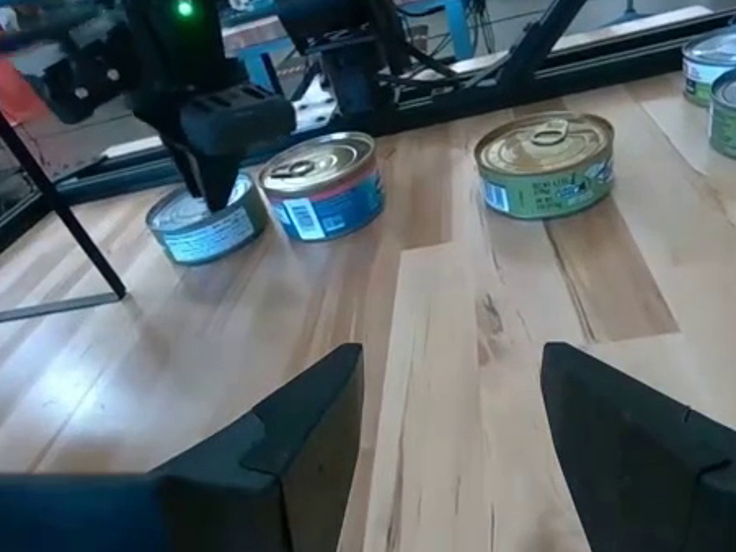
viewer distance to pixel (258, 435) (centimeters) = 7
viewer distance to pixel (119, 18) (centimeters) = 28
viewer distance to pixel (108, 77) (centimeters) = 29
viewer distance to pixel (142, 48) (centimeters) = 29
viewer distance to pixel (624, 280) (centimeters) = 25
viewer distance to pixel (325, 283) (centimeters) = 33
